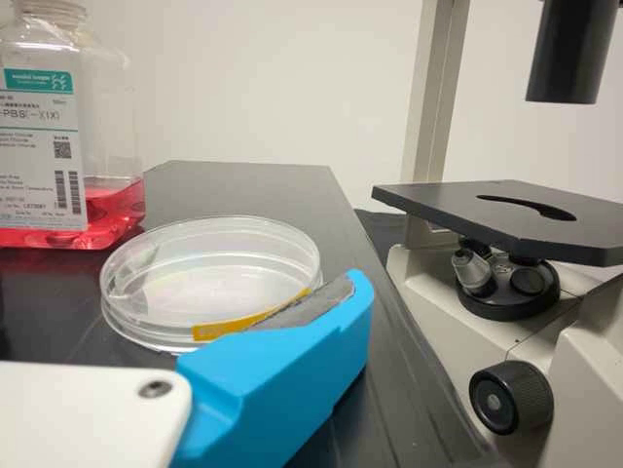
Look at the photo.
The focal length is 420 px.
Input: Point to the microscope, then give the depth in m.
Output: (507, 293), 0.355 m
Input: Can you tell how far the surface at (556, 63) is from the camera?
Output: The distance from the camera to the surface at (556, 63) comes out to 0.322 m.
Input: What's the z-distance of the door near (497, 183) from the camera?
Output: This photo doesn't show any door.
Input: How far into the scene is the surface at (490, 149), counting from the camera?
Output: Along the camera's viewing axis, the surface at (490, 149) is 0.905 m out.
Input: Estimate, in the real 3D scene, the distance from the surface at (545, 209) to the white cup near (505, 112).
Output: There isn't a white cup in this view.
